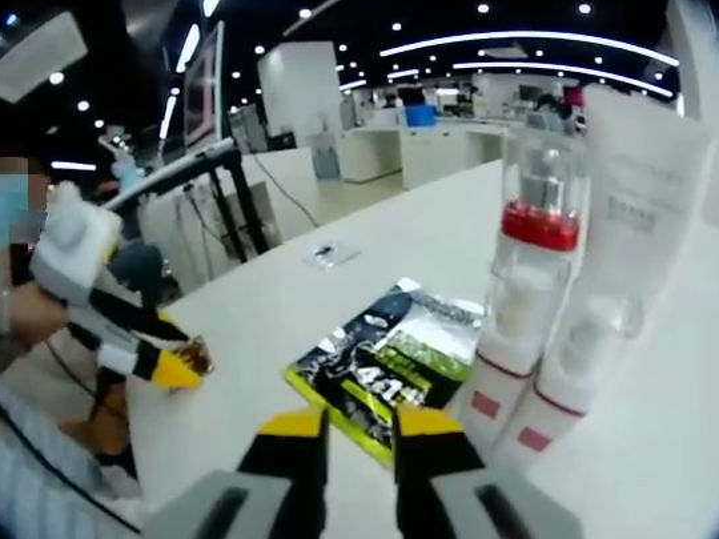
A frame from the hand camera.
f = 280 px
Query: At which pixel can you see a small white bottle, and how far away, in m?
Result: 573,366, 0.07 metres
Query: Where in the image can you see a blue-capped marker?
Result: I don't see a blue-capped marker.
